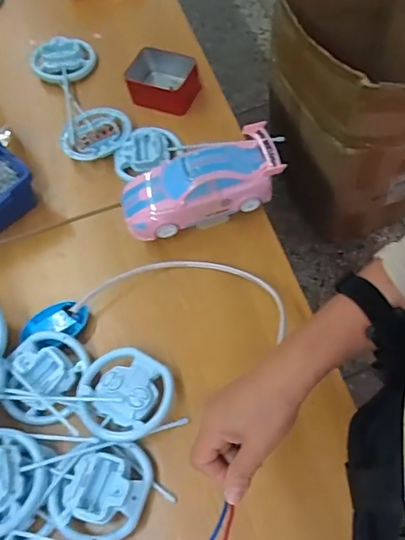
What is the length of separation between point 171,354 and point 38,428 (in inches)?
6.48

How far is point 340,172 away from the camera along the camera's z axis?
3.600 ft

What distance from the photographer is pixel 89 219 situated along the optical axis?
2.198ft

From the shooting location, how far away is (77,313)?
59.4 cm

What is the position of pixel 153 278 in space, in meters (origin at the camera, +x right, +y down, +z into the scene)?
(-0.060, 0.012, 0.622)

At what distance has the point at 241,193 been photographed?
0.583 metres

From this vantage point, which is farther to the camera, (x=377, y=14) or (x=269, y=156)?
(x=377, y=14)

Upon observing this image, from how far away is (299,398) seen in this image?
1.196 feet

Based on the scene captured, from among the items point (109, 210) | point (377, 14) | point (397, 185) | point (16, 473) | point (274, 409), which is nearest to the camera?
point (274, 409)

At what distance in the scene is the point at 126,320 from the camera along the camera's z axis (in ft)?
1.976

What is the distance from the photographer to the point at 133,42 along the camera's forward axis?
866mm

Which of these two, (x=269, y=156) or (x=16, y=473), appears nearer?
(x=16, y=473)

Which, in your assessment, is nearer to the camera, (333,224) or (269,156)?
(269,156)

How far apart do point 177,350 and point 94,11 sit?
61.6 centimetres

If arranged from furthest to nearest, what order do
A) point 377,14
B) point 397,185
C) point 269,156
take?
1. point 397,185
2. point 377,14
3. point 269,156

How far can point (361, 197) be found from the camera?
119.3 centimetres

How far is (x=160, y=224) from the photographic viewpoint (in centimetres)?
59.3

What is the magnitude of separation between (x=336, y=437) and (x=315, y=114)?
2.402 feet

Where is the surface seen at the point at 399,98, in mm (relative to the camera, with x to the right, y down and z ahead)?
(383, -330, 904)

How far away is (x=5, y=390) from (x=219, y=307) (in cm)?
24.9

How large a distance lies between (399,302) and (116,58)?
2.092 feet

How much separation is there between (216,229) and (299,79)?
54.1 centimetres

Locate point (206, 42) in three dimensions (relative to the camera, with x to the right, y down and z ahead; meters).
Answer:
(0.020, -0.722, 1.550)
